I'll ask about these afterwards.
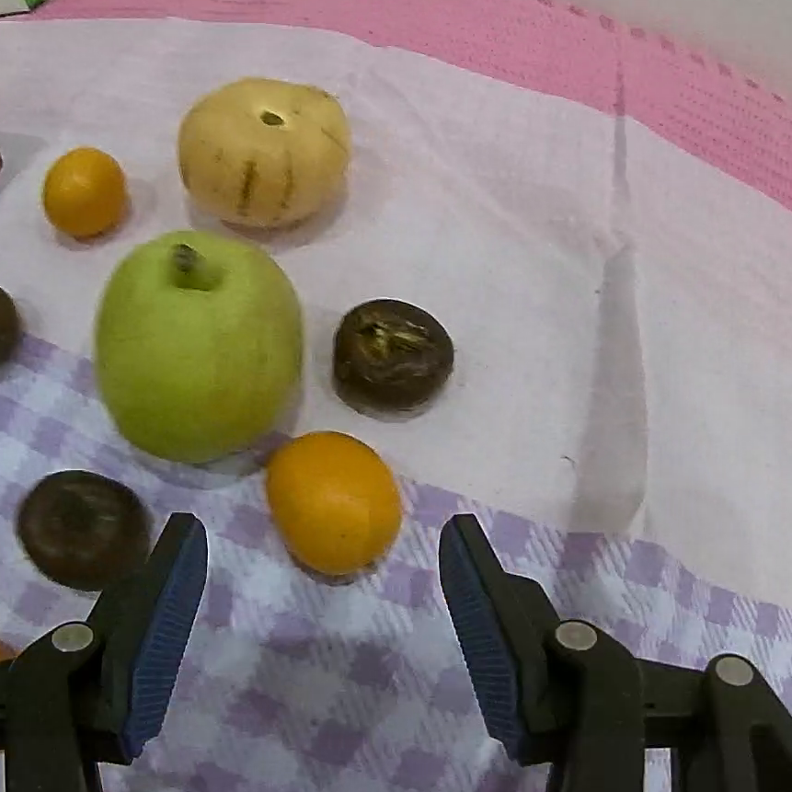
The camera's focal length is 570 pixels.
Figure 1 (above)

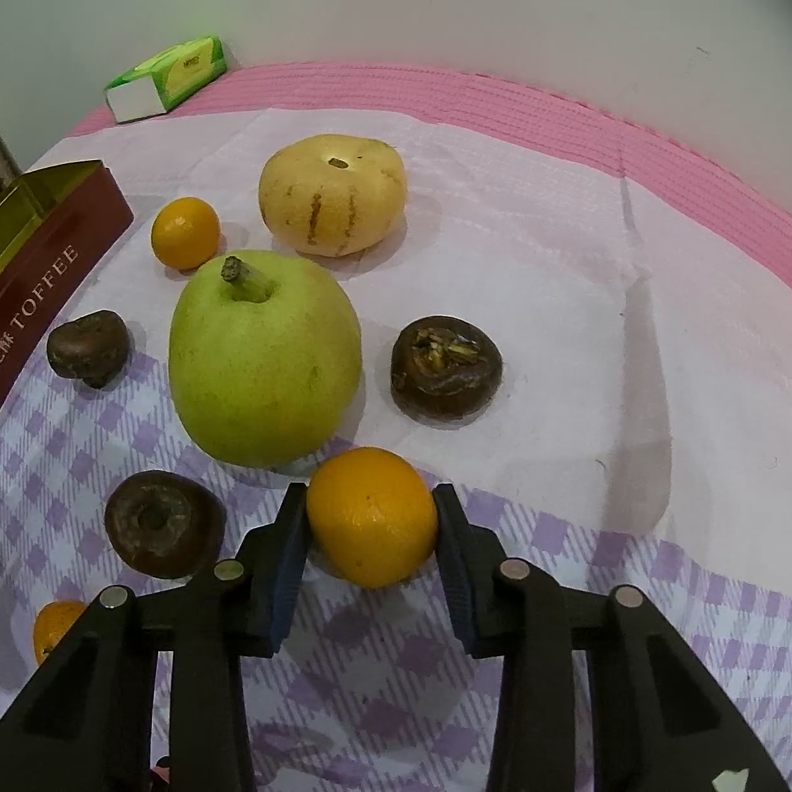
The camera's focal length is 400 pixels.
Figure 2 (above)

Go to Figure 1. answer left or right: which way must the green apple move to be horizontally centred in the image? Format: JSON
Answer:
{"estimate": "right"}
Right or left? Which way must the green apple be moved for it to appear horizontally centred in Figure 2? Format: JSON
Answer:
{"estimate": "right"}
